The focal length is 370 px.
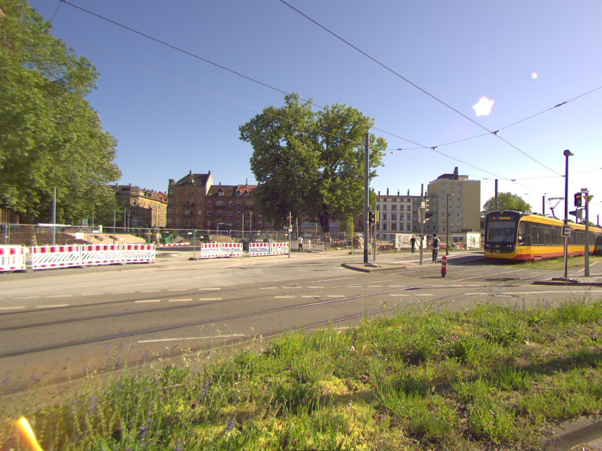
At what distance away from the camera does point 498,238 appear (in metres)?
23.4

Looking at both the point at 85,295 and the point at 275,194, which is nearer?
the point at 85,295

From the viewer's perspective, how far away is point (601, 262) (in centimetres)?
1959

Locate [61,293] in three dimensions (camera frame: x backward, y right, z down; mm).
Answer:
(-9511, -5940, 1622)

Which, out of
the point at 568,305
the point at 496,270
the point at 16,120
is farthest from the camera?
the point at 16,120

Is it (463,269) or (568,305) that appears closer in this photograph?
(568,305)

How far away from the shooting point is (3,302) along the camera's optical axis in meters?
8.10

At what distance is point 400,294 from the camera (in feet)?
30.7

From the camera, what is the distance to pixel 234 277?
12738mm

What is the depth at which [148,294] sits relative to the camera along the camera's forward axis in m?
9.17

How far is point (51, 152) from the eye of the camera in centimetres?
2879

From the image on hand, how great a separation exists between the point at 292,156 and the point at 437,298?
158ft

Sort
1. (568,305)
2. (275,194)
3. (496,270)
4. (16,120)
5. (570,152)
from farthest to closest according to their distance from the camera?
(275,194)
(16,120)
(496,270)
(570,152)
(568,305)

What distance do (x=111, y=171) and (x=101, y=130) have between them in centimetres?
427

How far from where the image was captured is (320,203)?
184ft

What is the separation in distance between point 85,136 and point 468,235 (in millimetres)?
49435

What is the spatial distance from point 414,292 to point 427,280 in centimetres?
275

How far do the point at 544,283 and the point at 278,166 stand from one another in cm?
3821

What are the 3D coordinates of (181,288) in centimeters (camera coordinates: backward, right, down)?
(-1008, -320, 163)

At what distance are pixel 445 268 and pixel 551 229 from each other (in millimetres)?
4856

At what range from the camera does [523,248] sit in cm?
2365

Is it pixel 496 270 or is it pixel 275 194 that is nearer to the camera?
pixel 496 270

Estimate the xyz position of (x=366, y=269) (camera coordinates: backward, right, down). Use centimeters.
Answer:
(-1627, 291, 188)
